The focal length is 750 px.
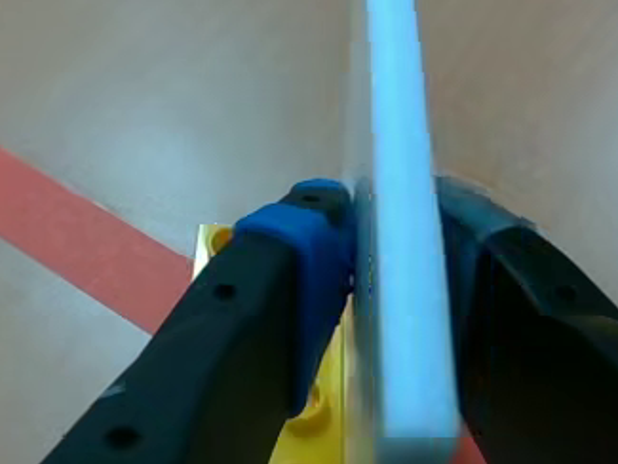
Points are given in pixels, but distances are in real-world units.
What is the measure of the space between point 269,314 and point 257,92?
4.53 inches

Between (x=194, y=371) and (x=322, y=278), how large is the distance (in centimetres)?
3.5

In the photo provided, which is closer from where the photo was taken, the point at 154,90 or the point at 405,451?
the point at 405,451

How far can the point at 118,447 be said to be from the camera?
0.231ft

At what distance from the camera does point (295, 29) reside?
211 millimetres

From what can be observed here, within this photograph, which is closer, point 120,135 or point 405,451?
point 405,451

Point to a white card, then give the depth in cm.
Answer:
(396, 86), 9.8 cm

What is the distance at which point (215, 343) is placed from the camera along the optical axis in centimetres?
8.4

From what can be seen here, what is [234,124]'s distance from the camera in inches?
7.64

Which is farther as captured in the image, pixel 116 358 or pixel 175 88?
pixel 175 88

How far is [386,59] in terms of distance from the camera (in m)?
0.101

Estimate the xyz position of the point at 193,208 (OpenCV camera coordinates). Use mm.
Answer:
(-28, -6, 182)

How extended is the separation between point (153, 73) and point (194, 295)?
0.406 ft

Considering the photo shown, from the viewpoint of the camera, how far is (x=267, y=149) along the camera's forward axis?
190 mm

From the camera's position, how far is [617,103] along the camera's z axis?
0.196m

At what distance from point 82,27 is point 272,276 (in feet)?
0.474

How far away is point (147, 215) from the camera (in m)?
0.181

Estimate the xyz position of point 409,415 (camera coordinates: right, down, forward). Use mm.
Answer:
(10, 18, 73)
